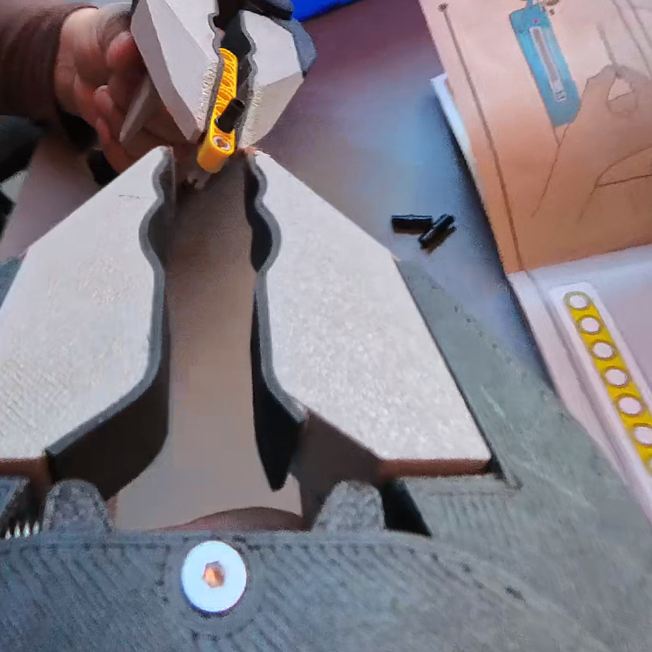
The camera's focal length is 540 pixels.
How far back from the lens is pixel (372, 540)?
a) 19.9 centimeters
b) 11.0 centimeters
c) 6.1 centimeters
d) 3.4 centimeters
c)
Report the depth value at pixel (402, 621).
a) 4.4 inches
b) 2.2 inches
b)
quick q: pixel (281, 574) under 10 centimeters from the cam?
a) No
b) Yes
b)
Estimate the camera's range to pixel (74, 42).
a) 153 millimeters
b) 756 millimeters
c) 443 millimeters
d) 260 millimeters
d)
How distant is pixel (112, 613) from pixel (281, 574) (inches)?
0.6 inches.
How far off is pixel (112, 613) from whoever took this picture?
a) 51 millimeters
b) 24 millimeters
a)
